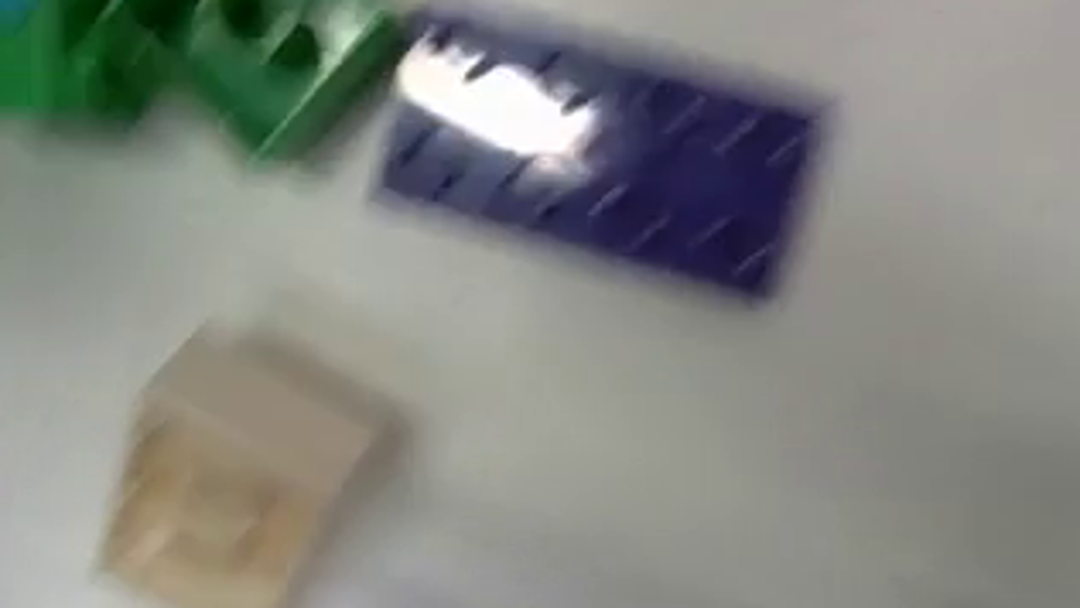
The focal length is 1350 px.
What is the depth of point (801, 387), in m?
0.214
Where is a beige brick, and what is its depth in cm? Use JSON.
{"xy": [247, 483], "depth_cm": 19.8}
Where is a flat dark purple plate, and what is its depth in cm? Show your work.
Position in the image: (610, 152)
Edge pixels: (394, 89), (802, 206)
Size in pixels = √((802 - 394)² + (206 - 89)²) = 424 px
Real size ≈ 6.5 cm
Distance from the camera = focal length × real size / size in pixels = 1350 × 6.5 / 424 = 20.7 cm
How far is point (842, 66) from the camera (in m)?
0.203
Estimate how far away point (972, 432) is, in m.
0.212
